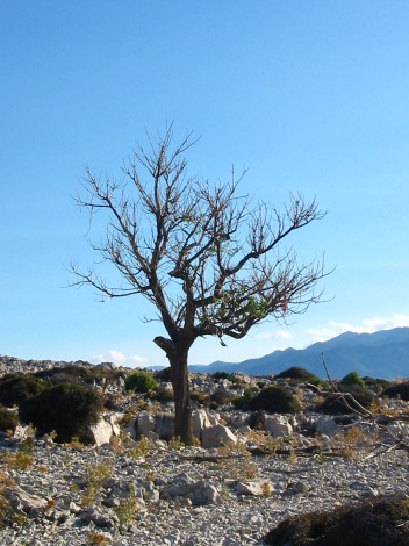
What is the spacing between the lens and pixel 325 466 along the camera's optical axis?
17.4m

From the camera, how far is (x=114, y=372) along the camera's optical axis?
147ft

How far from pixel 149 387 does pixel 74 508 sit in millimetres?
23740

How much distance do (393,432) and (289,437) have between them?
3.08 metres

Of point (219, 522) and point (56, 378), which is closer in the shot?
point (219, 522)

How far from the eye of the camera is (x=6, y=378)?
34.9 metres

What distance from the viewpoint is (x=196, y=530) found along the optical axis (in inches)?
447

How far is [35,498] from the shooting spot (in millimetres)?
12180

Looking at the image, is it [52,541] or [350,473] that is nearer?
[52,541]

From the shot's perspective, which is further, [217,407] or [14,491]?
[217,407]

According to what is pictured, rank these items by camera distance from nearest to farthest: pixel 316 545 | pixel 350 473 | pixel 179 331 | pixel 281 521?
pixel 316 545 → pixel 281 521 → pixel 350 473 → pixel 179 331

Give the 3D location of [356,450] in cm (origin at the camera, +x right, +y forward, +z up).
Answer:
(324, 1903, -379)

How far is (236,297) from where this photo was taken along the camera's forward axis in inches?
789

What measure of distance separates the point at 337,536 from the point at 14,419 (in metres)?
12.3

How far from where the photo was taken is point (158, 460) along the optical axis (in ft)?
56.9

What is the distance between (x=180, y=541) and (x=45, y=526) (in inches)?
74.6

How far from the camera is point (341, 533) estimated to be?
958 centimetres

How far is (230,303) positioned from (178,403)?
8.90 feet

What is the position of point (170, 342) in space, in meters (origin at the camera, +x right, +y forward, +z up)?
(-0.79, 20.54, -1.59)

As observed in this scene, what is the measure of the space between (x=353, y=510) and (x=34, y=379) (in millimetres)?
18754

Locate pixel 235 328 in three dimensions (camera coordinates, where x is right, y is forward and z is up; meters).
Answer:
(0.69, 20.14, -1.25)

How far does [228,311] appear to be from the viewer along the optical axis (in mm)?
19927

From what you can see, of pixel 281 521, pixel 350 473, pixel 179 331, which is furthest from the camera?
pixel 179 331
